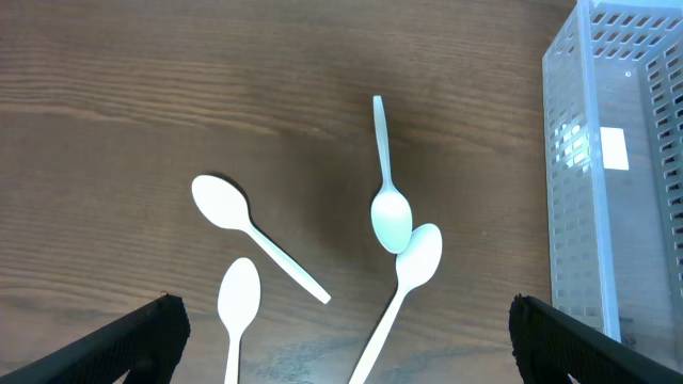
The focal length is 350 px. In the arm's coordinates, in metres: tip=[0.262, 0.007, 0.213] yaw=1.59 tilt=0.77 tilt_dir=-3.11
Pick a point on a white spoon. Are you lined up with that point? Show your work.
White spoon: at (390, 209)
Where the gripper would land if lowered vertically: (345, 308)
Error right in the image ≈ 0.041 m
Error up in the image ≈ 0.087 m
Image right, in the arm's axes = (cos(yaw), sin(yaw)) = (cos(1.59), sin(1.59)) = (-0.019, 1.000)
Image up, in the arm's axes = (-sin(yaw), cos(yaw)) = (-1.000, -0.019)
Move = error right * image right + error up * image up = 0.041 * (-0.019, 1.000) + 0.087 * (-1.000, -0.019) = (-0.088, 0.039) m
Target = tip + move = (0.262, 0.007) + (-0.088, 0.039) = (0.174, 0.046) m
Distance to move = sqrt((-0.088)^2 + 0.039^2) = 0.096 m
Lined up (within 0.02 m)? 0.096 >= 0.02, so no
